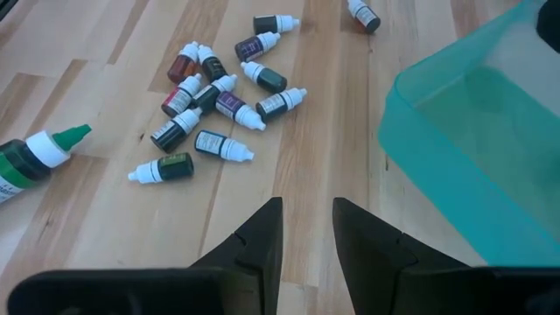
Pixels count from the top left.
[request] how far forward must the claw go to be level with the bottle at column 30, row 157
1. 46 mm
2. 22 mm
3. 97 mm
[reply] 3
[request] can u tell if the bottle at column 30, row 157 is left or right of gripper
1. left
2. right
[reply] 1
